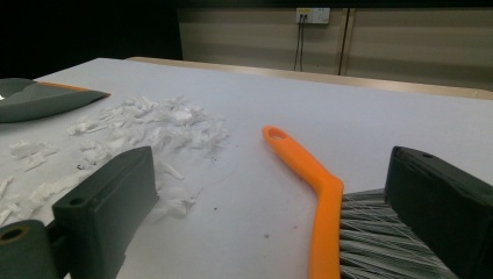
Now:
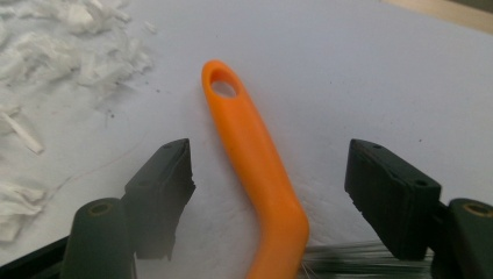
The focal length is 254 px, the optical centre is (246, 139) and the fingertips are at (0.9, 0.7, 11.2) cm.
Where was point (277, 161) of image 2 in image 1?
[317, 163]
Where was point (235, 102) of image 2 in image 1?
[285, 141]
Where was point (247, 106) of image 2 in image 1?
[292, 142]
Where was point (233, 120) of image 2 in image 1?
[286, 150]
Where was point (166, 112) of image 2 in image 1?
[245, 154]
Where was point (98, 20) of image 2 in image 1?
[193, 117]
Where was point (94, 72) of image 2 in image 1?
[201, 139]
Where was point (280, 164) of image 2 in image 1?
[320, 165]
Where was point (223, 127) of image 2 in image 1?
[282, 153]
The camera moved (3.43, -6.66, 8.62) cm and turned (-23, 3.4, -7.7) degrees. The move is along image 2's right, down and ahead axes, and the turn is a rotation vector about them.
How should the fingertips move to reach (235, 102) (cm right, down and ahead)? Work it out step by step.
Same point in image 1: (285, 141)
Lens distortion: small
With the camera's turn undone = (285, 141) rotated by (23, -3.4, 7.7) degrees = (279, 39)
Disparity in y = 39 - 102 = -63 px
Pixels from centre = 39 - 139 = -100 px
Depth = (focal length * move down - pixels from centre * move ahead) / disparity = (254 * (-6.66) - (-100) * 8.62) / (-63) = (-1691.64 - (-862)) / (-63) = -829.64 / (-63) = 13.2 cm
Right of the camera = (x - centre x) * depth / focal length = (235 - 246) * 13.2 / 254 = -0.6 cm
Down from the camera = (y - centre y) * depth / focal length = (102 - 139) * 13.2 / 254 = -1.9 cm
From the fingertips = (right, down, depth) - fingertips = (-0.6, -1.9, 13.2) - (0.9, 0.7, 11.2) = (-1.5, -2.6, 2.0) cm
Would the fingertips close on that exact spot? no
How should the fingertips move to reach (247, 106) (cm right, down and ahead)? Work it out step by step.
Same point in image 1: (292, 142)
Lens distortion: small
With the camera's turn undone = (292, 142) rotated by (23, -3.4, 7.7) degrees = (286, 41)
Disparity in y = 41 - 106 = -65 px
Pixels from centre = 41 - 139 = -98 px
Depth = (focal length * move down - pixels from centre * move ahead) / disparity = (254 * (-6.66) - (-98) * 8.62) / (-65) = (-1691.64 - (-844.76)) / (-65) = -846.88 / (-65) = 13.0 cm
Right of the camera = (x - centre x) * depth / focal length = (247 - 246) * 13.0 / 254 = 0.1 cm
Down from the camera = (y - centre y) * depth / focal length = (106 - 139) * 13.0 / 254 = -1.7 cm
From the fingertips = (right, down, depth) - fingertips = (0.1, -1.7, 13.0) - (0.9, 0.7, 11.2) = (-0.8, -2.4, 1.8) cm
Would the fingertips close on that exact spot? no
